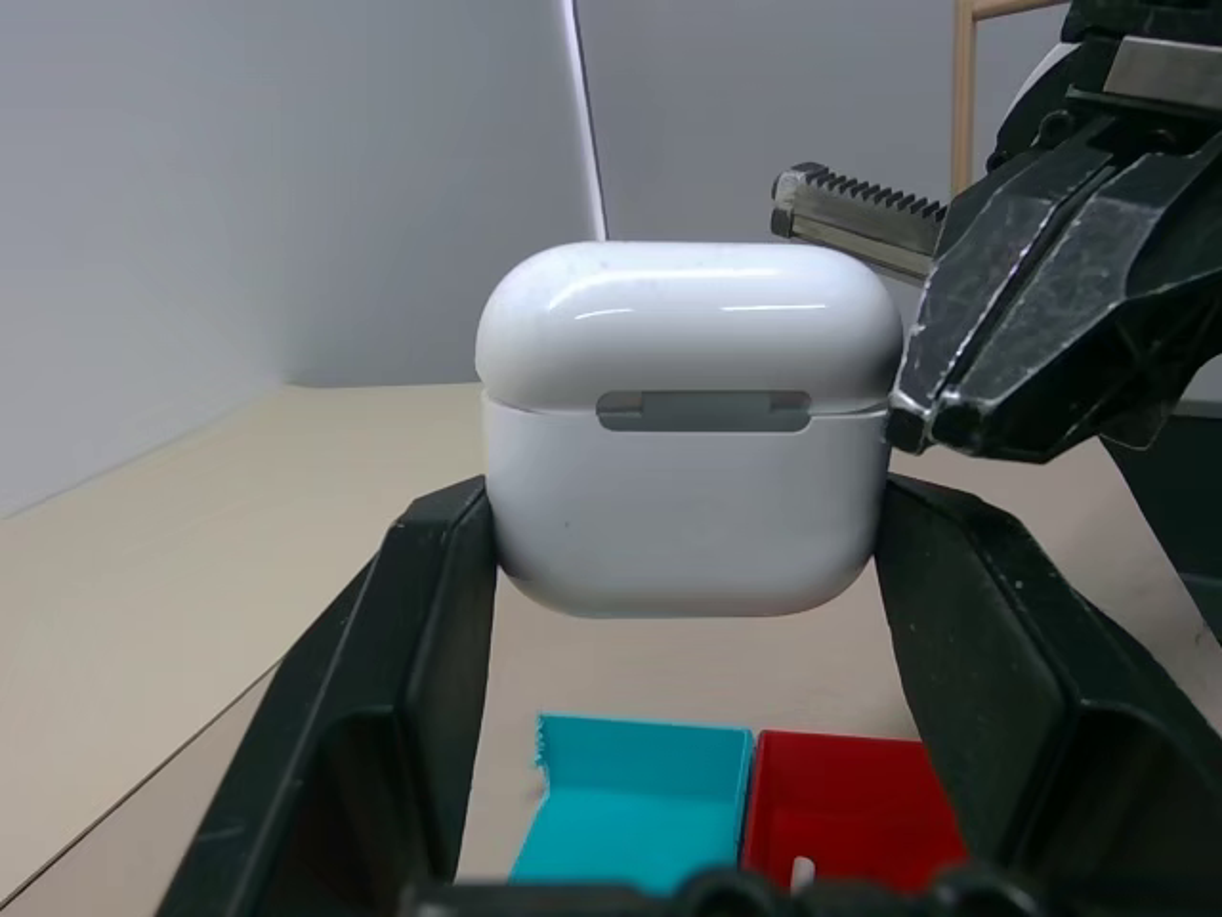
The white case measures 4.4 cm across.
